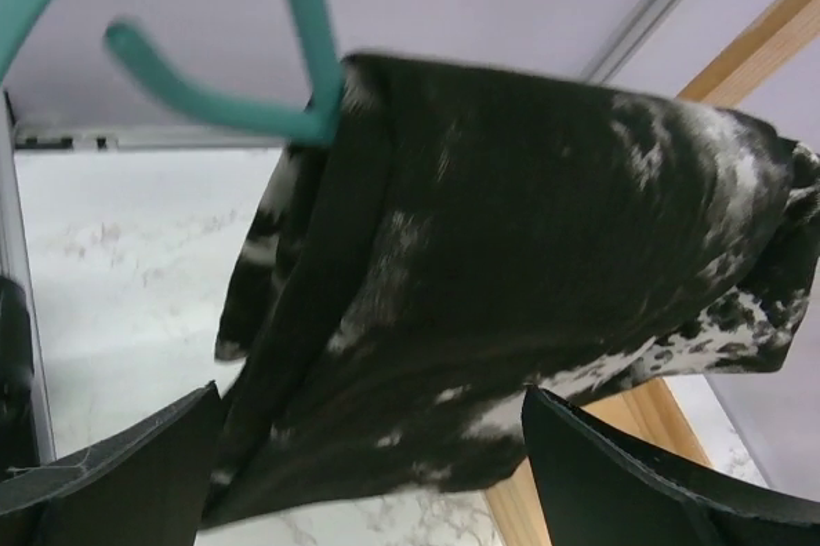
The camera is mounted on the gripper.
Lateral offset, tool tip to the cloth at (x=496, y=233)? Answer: right by 3.1cm
